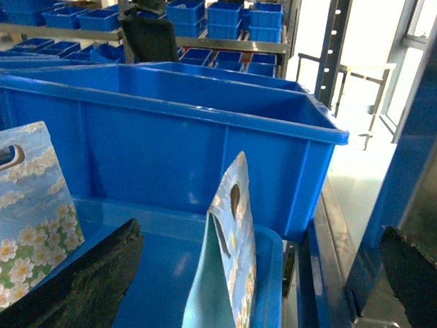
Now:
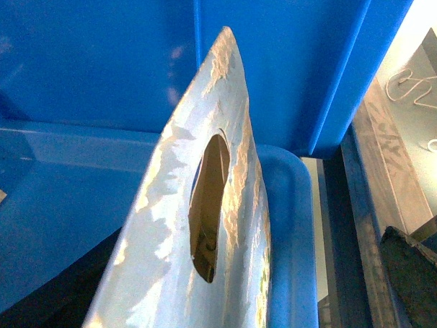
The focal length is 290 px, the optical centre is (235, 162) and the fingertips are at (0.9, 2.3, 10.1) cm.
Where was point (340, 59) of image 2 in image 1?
[297, 177]
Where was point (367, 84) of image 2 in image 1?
[315, 194]
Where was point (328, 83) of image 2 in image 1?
[292, 191]
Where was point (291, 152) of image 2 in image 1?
[273, 230]
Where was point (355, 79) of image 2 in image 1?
[307, 192]
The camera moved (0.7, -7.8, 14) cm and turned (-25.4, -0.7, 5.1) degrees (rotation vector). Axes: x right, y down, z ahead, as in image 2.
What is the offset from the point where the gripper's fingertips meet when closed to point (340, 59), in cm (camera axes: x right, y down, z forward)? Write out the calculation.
In image 1: (297, 177)
Lens distortion: small
With the camera's turn undone = (297, 177) rotated by (25.4, 0.7, -5.1) degrees = (301, 36)
Shift in x = 301 - 340 = -39 px
Pixels from centre = 301 - 235 = 66 px
Depth = (focal length * move right - pixels from centre * move ahead) / shift = (290 * 0.7 - 66 * 14) / (-39) = (203 - 924) / (-39) = -721 / (-39) = 18.5 cm
Right of the camera = (x - centre x) * depth / focal length = (340 - 235) * 18.5 / 290 = 6.7 cm
Down from the camera = (y - centre y) * depth / focal length = (59 - 162) * 18.5 / 290 = -6.6 cm
From the fingertips = (right, down, depth) - fingertips = (6.7, -6.6, 18.5) - (0.9, 2.3, 10.1) = (5.8, -8.9, 8.4) cm
Between the fingers? no
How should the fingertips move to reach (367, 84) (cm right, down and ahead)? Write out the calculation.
In image 1: (315, 194)
Lens distortion: small
With the camera's turn undone = (315, 194) rotated by (25.4, 0.7, -5.1) degrees = (320, 53)
Shift in x = 320 - 367 = -47 px
Pixels from centre = 320 - 235 = 85 px
Depth = (focal length * move right - pixels from centre * move ahead) / shift = (290 * 0.7 - 85 * 14) / (-47) = (203 - 1190) / (-47) = -987 / (-47) = 21.0 cm
Right of the camera = (x - centre x) * depth / focal length = (367 - 235) * 21.0 / 290 = 9.6 cm
Down from the camera = (y - centre y) * depth / focal length = (84 - 162) * 21.0 / 290 = -5.6 cm
From the fingertips = (right, down, depth) - fingertips = (9.6, -5.6, 21.0) - (0.9, 2.3, 10.1) = (8.7, -7.9, 10.9) cm
Between the fingers? no
